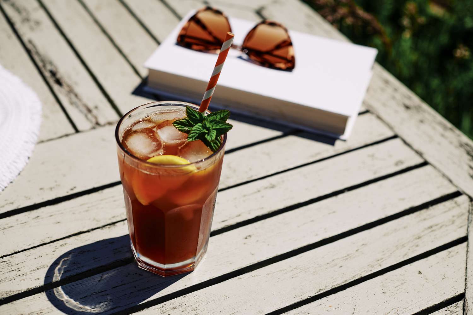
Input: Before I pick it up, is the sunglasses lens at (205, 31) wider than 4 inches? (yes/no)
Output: no
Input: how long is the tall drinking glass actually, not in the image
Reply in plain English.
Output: I make the tall drinking glass about 5.3 inches.
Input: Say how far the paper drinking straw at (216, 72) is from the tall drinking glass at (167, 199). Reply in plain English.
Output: About 4.1 inches apart.
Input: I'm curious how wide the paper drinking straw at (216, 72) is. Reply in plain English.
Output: My estimate is 0.2 inches.
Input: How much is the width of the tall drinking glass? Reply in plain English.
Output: 2.8 inches, roughly.
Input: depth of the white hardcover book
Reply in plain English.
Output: Maybe 27.5 inches.
